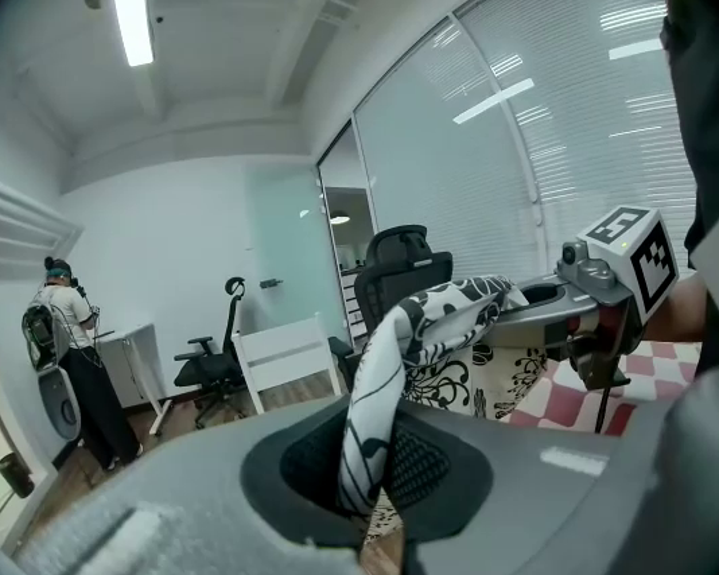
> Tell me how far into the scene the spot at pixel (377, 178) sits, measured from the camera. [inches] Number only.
54.8
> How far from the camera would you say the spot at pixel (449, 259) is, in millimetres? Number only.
859
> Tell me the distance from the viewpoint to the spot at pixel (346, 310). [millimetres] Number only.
2413
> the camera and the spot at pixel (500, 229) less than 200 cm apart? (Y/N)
Y
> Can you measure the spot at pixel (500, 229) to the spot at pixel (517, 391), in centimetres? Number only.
88.3
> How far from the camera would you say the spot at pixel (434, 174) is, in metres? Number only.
1.009
